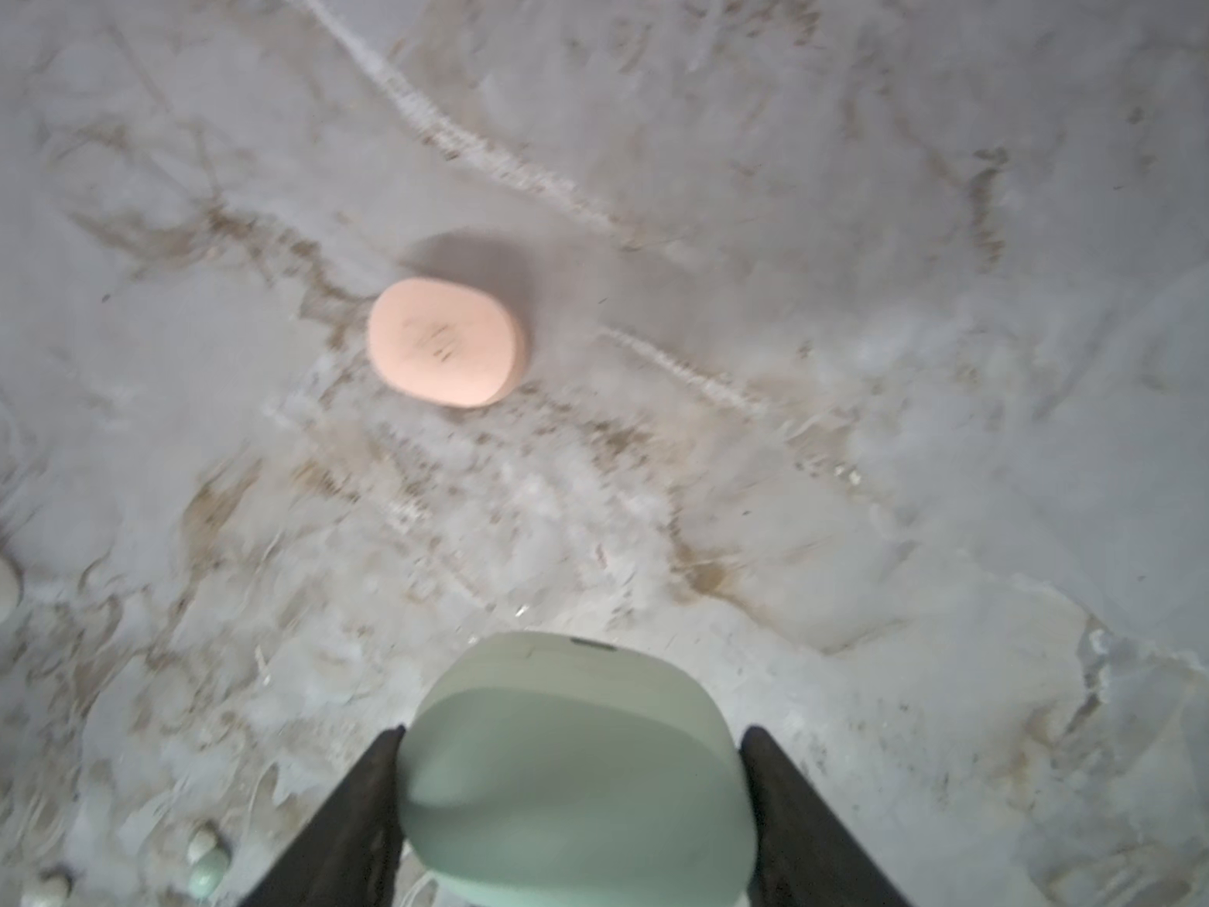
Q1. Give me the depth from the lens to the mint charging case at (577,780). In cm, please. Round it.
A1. Looks like 8 centimeters.

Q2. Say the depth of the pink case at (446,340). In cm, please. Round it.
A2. Approximately 19 centimeters.

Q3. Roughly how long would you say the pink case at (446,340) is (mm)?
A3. Around 62 millimeters long.

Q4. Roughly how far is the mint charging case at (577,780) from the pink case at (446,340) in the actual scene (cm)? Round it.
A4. My estimate is 15 centimeters.

